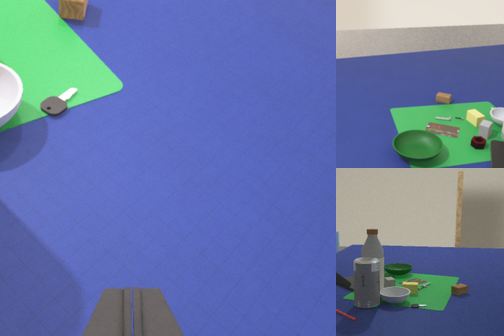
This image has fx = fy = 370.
the key at pixel (57, 103) horizontal side vs hand: Left
EE vertical move in image to aim at the key at pixel (57, 103): Up
